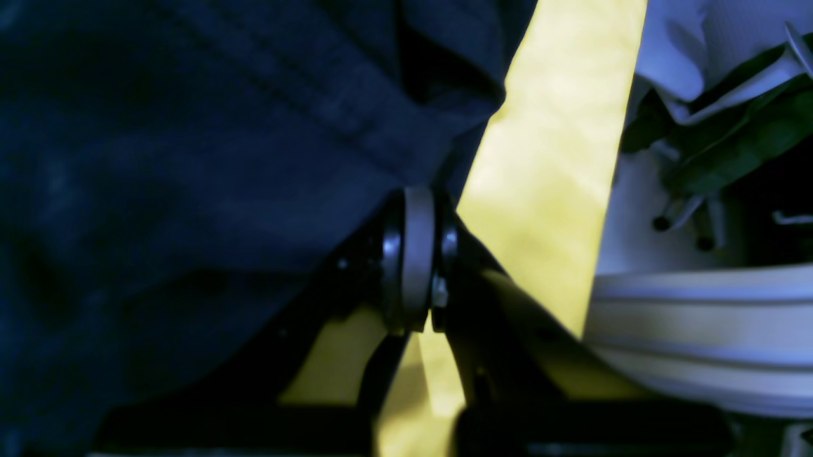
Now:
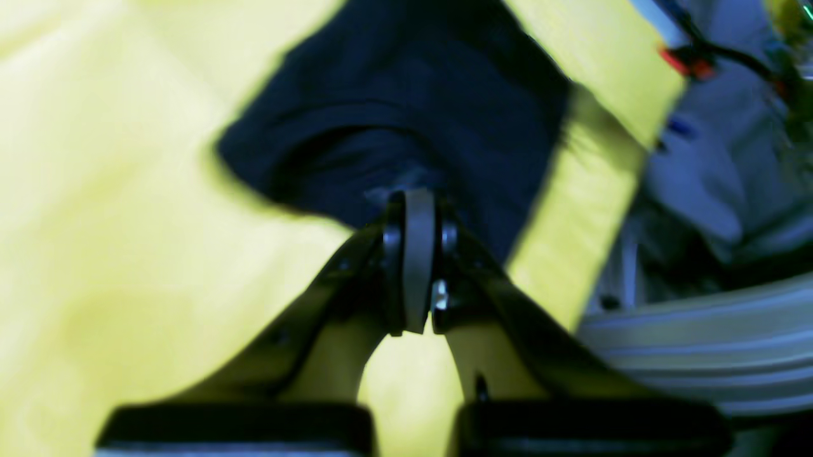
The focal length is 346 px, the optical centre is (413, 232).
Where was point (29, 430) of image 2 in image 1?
out of view
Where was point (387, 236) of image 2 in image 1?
on the gripper
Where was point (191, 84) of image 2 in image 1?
out of view
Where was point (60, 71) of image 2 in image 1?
out of view
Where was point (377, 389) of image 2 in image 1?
out of view
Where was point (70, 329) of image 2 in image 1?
out of view
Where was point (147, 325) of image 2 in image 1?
out of view
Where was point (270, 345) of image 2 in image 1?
on the gripper
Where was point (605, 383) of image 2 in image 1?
on the gripper
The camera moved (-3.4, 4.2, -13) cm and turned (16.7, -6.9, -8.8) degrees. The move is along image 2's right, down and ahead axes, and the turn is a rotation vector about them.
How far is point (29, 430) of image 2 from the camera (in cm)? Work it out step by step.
Same point in image 1: out of view, so can't triangulate
Depth ≈ 13.4 cm
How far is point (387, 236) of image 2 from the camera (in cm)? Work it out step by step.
Same point in image 1: it moves with the camera, so can't triangulate
Depth ≈ 9.7 cm
